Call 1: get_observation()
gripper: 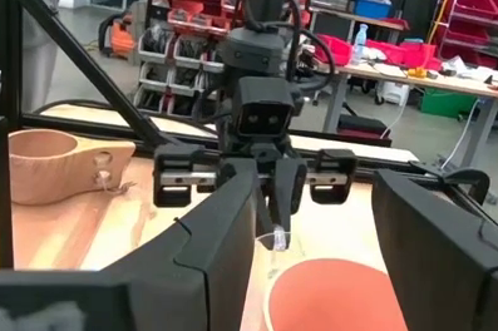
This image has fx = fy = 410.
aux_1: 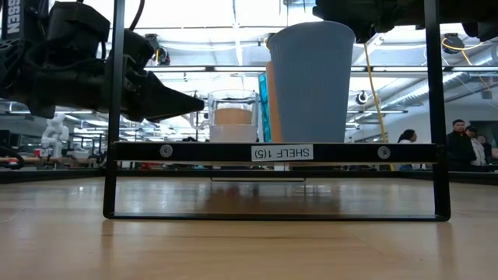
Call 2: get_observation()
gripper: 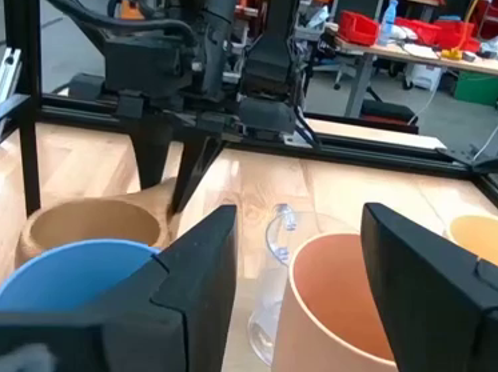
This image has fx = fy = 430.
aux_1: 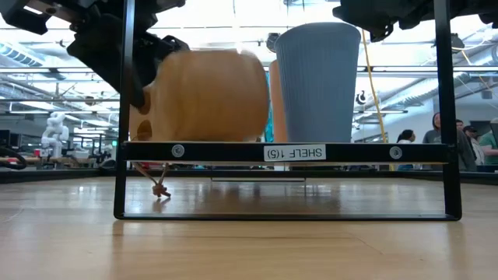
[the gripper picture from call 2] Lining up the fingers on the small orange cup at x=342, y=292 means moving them 3 cm right and 9 cm down.
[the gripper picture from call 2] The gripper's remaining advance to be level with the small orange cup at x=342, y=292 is 8 cm.
